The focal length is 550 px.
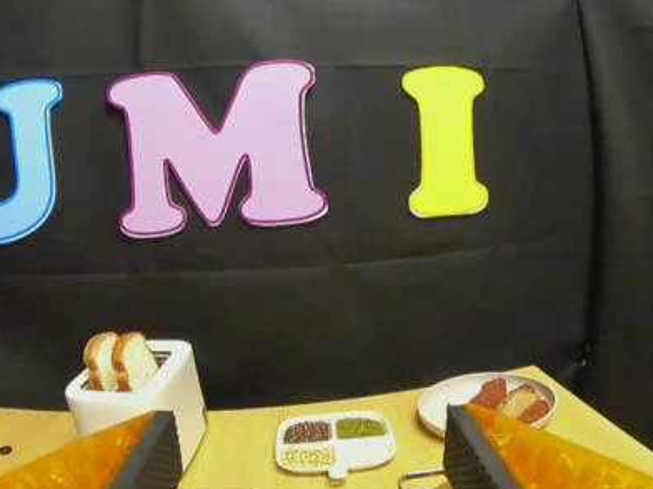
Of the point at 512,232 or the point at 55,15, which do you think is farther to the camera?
the point at 512,232

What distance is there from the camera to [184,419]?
2.228 feet

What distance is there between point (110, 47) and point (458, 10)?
0.69 m

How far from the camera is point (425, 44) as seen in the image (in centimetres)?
96.5

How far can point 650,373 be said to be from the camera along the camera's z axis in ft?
3.20

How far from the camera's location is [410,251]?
99.7cm

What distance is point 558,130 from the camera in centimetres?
105.6

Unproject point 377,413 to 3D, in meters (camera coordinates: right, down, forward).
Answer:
(0.079, 0.298, 0.787)

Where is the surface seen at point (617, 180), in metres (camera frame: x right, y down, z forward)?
(0.632, -0.139, 1.030)

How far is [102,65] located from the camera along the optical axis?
815mm

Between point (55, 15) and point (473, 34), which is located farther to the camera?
point (473, 34)

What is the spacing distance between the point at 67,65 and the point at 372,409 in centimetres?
83.0

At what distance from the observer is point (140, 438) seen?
127mm

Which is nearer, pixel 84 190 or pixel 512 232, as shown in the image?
pixel 84 190

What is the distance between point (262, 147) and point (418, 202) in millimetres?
313

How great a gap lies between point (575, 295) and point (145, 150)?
3.156 feet

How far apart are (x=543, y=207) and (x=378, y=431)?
64.2 centimetres

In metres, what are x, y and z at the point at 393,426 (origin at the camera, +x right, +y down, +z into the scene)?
(0.101, 0.311, 0.753)

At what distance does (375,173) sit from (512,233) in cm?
32.7

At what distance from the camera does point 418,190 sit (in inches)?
38.83

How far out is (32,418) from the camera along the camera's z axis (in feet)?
2.56
